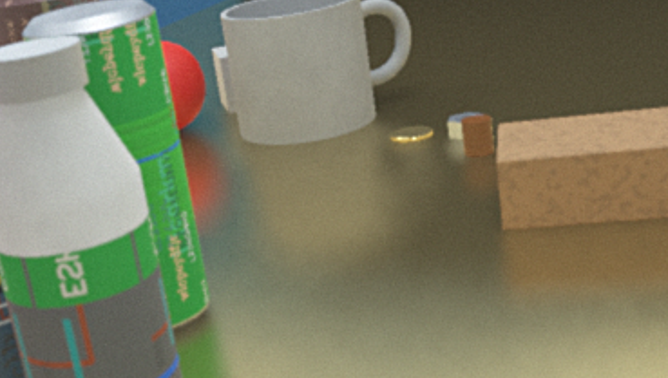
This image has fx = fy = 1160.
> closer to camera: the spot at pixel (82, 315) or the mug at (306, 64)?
spot at pixel (82, 315)
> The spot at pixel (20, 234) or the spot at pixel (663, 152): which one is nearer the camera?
spot at pixel (20, 234)
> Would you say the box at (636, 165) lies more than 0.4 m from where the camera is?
Yes
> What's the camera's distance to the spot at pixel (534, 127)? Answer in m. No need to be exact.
0.57
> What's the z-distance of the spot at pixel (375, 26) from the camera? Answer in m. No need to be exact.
1.05
